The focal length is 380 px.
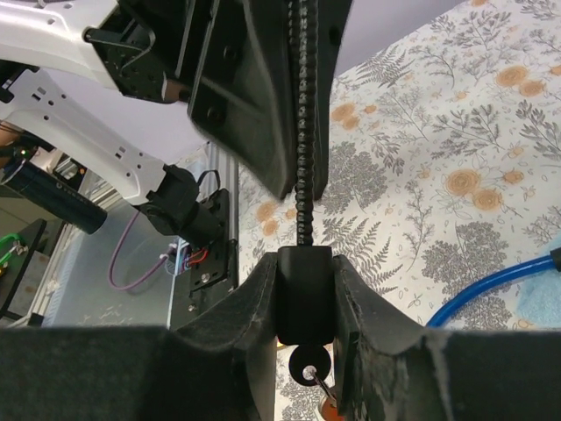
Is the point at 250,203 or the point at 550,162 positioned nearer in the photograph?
the point at 550,162

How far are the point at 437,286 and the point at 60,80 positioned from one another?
75.9 centimetres

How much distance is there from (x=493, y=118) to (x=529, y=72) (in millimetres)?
87

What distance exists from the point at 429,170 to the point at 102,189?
90.0 cm

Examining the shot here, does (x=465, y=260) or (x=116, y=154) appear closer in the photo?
(x=465, y=260)

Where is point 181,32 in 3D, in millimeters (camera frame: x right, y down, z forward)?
(-72, -128, 280)

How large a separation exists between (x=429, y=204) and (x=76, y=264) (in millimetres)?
802

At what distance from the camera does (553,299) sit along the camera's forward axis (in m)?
0.303

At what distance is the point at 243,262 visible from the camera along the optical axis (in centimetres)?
58.0

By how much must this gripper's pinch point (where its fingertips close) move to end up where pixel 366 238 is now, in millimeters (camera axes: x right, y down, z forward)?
(99, 15, 326)

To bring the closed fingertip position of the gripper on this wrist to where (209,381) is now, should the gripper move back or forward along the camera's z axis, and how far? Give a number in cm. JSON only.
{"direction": "back", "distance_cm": 9.8}

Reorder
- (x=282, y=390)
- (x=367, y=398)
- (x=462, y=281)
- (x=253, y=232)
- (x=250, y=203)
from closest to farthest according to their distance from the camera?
(x=367, y=398)
(x=462, y=281)
(x=282, y=390)
(x=253, y=232)
(x=250, y=203)

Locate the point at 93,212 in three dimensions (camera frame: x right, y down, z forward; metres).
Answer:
(-0.443, 0.005, 0.932)

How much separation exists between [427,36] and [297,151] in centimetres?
64.1

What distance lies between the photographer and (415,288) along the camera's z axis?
400mm

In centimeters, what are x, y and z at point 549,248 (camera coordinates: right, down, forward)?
(25.3, 3.6, 33.7)

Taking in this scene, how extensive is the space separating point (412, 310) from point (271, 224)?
27.2 cm

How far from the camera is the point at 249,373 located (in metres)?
0.072

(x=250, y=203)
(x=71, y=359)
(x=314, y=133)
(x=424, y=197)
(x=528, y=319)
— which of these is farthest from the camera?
(x=250, y=203)

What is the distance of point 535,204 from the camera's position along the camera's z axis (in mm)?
376

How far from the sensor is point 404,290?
405 millimetres

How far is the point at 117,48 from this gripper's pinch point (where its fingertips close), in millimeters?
236

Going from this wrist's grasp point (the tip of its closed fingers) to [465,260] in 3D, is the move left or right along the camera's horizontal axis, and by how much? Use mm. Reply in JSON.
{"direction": "right", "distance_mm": 185}

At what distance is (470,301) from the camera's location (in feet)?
1.177

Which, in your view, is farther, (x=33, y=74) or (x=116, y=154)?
(x=116, y=154)

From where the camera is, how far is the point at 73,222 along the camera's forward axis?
0.916 m

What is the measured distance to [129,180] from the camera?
52.1 cm
